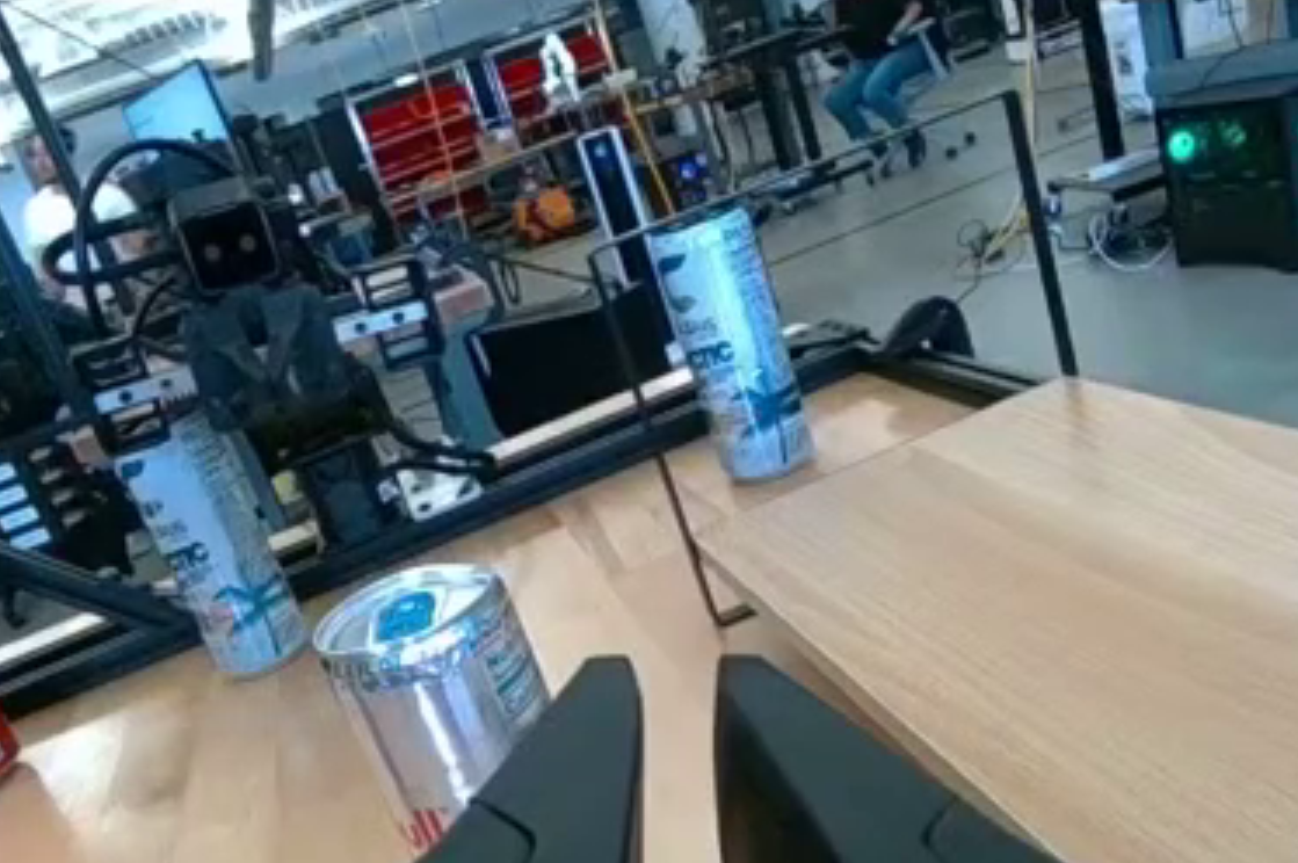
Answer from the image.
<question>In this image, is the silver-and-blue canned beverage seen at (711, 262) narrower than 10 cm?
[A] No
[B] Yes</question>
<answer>B</answer>
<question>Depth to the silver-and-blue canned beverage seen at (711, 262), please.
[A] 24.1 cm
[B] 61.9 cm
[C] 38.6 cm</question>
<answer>B</answer>
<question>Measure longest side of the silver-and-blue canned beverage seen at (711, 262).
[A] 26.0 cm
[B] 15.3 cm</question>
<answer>B</answer>
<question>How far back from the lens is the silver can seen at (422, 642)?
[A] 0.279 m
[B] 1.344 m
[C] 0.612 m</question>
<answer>A</answer>
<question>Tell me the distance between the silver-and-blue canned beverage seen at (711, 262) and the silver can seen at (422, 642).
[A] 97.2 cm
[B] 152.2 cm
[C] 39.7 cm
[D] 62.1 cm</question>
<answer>C</answer>
